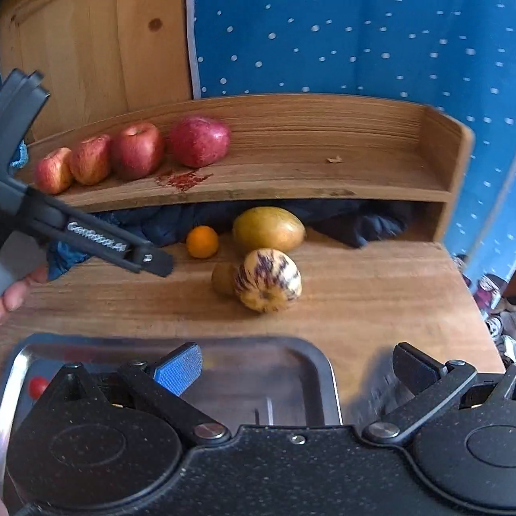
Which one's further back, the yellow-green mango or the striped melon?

The yellow-green mango

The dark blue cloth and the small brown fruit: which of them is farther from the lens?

The dark blue cloth

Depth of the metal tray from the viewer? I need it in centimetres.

Approx. 19.9 cm

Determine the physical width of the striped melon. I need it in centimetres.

Approx. 5.1 cm

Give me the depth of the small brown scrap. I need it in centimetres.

Approx. 31.3 cm

